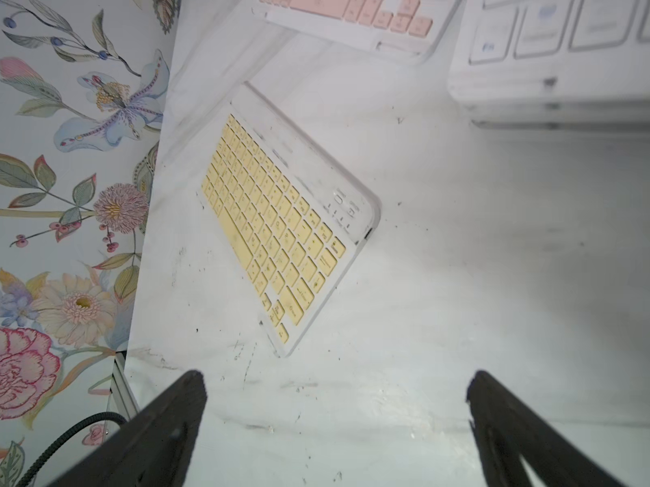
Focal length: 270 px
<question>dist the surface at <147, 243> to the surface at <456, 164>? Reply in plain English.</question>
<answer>52.8 cm</answer>
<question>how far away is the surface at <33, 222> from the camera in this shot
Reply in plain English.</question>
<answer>46.9 cm, roughly.</answer>
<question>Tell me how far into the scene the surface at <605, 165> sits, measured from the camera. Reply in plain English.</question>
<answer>11.1 cm from the camera.</answer>
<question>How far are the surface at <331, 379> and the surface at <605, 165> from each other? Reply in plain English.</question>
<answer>It's about 19.3 cm.</answer>
